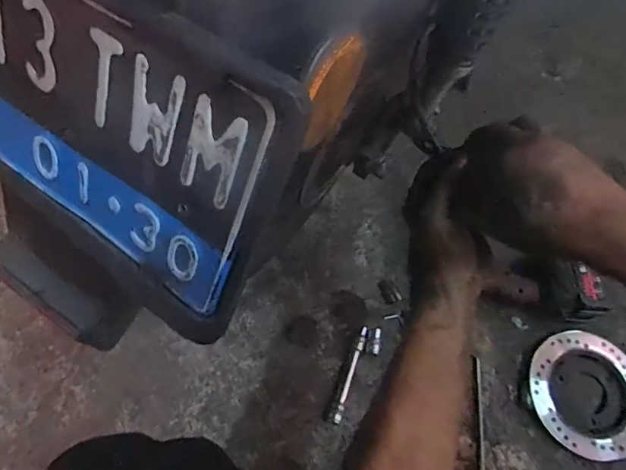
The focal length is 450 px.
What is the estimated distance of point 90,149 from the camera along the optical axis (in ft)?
0.67

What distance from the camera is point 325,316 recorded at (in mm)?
707

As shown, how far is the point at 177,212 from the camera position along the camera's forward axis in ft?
0.64

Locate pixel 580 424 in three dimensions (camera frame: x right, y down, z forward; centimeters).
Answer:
(36.6, 26.0, 65.6)

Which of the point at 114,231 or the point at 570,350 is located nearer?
the point at 114,231

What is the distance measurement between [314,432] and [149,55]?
1.875ft

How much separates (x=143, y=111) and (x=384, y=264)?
59.8cm

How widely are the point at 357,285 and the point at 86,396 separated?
0.44 m

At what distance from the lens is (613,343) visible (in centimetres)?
68.9

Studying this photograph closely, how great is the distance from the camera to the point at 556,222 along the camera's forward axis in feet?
1.10

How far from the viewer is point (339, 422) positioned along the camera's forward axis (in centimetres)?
62.3

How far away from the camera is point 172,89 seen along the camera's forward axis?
16.8 cm

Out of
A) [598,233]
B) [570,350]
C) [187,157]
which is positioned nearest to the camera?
[187,157]

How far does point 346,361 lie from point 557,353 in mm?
309

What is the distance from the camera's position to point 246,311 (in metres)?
0.69

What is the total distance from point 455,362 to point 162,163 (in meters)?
0.30

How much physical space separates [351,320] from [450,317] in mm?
328

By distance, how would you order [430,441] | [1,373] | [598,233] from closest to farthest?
1. [598,233]
2. [430,441]
3. [1,373]

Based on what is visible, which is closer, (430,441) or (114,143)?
(114,143)

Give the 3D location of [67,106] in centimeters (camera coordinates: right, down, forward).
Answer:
(-11.3, -5.9, 19.9)

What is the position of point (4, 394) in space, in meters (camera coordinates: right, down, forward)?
(-0.445, 0.229, 0.620)

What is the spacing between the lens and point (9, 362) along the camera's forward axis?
63.6 cm

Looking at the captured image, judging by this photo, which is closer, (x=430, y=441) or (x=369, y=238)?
(x=430, y=441)
